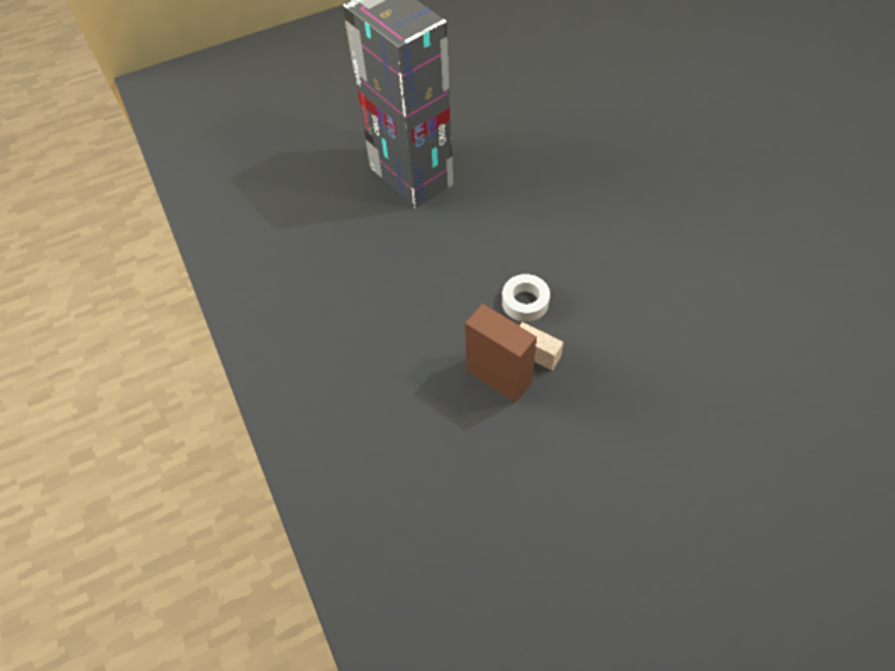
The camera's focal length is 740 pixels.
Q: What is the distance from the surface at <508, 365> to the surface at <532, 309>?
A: 0.118 metres
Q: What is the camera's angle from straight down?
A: 33°
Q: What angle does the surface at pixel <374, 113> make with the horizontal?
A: 90°
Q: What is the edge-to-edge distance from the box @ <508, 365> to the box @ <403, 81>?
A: 0.234 metres
